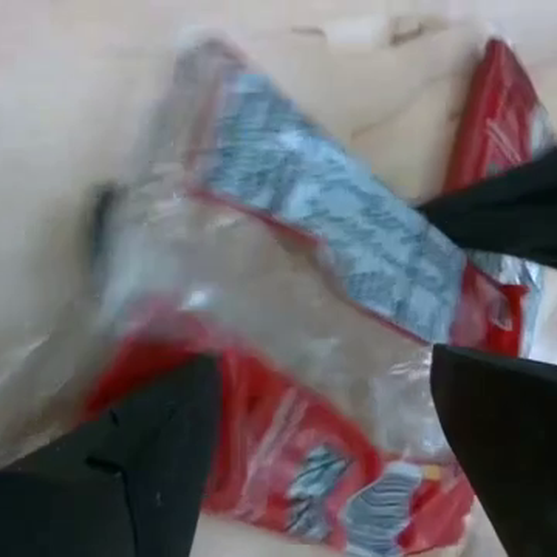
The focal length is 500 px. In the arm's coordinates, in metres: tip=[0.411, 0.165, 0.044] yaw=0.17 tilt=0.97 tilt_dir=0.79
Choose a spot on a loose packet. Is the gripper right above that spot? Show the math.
Loose packet: at (319, 311)
Where the gripper would land: (255, 369)
Gap right in the image ≈ 0.021 m
Gap up in the image ≈ 0.016 m
Image right, in the arm's axes = (cos(yaw), sin(yaw)) = (cos(0.17), sin(0.17)) = (0.986, 0.169)
Image up, in the arm's axes = (-sin(yaw), cos(yaw)) = (-0.169, 0.986)
Move = gap right × image right + gap up × image up = 0.021 × (0.986, 0.169) + 0.016 × (-0.169, 0.986) = (0.018, 0.019) m
New position = tip + move = (0.411, 0.165) + (0.018, 0.019) = (0.429, 0.184) m
Length of the move = √(0.018² + 0.019²) = 0.026 m
Lined up (within 0.02 m)? 0.026 ≥ 0.02, so no
